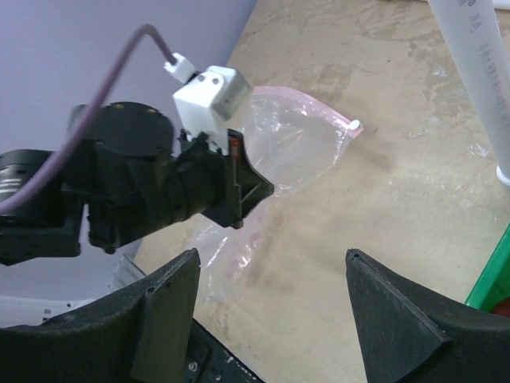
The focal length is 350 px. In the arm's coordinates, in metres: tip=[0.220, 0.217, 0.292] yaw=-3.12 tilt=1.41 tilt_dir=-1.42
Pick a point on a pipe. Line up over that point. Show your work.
Pipe: pixel (464, 16)
Going straight down, the gripper lands at: (458, 339)
Offset right in the image: about 0.100 m
Offset up in the image: about 0.106 m
Image right, in the arm's axes = (cos(yaw), sin(yaw)) = (cos(-3.12), sin(-3.12)) = (-1.000, -0.022)
Image up, in the arm's axes = (-sin(yaw), cos(yaw)) = (0.022, -1.000)
Move = offset right * image right + offset up * image up = 0.100 * (-1.000, -0.022) + 0.106 * (0.022, -1.000) = (-0.098, -0.108) m
Target = tip + move = (0.220, 0.217) + (-0.098, -0.108) = (0.122, 0.109) m
Distance to move = sqrt((-0.098)^2 + (-0.108)^2) = 0.146 m
Lined up to begin with (within 0.02 m)? 0.146 >= 0.02, so no
